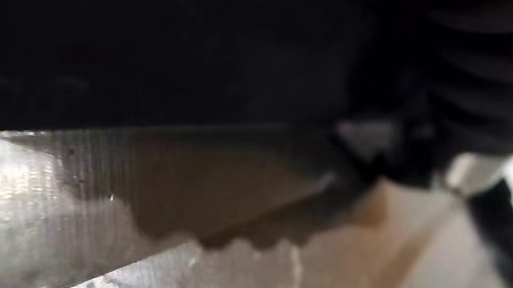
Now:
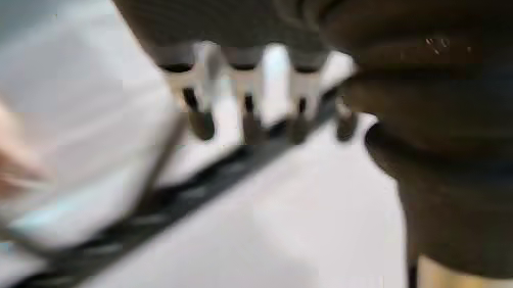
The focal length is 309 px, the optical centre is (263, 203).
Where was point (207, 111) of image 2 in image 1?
moved
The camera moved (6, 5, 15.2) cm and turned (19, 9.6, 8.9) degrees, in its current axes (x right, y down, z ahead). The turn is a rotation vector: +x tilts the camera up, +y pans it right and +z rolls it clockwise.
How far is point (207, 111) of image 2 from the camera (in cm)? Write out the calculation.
In image 1: it moved, so can't triangulate
Depth by eye ≈ 13.9 cm
